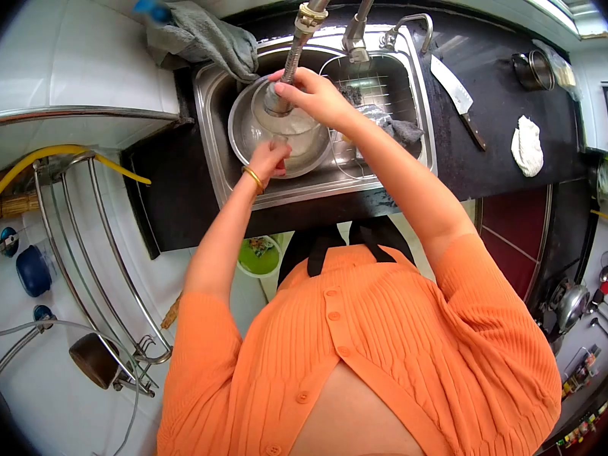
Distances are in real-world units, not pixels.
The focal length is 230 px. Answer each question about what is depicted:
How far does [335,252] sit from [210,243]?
0.251m

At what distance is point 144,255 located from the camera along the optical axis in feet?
1.902

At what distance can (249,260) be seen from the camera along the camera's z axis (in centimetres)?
122.6

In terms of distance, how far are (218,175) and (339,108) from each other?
0.382 metres

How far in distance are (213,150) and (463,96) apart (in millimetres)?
676

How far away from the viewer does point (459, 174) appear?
0.514 meters

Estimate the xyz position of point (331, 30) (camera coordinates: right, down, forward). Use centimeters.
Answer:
(6.4, -47.8, 41.1)

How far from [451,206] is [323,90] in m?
0.236

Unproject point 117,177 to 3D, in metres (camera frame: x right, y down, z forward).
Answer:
(-0.530, -0.136, 0.491)

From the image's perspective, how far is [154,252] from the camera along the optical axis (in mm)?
614

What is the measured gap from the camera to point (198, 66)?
450 millimetres

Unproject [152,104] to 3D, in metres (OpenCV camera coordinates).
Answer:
(-0.323, -0.257, 0.365)

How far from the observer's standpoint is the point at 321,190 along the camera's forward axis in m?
0.558

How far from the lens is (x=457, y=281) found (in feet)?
0.696

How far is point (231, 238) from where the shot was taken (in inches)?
14.72

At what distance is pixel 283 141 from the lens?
1.445 ft
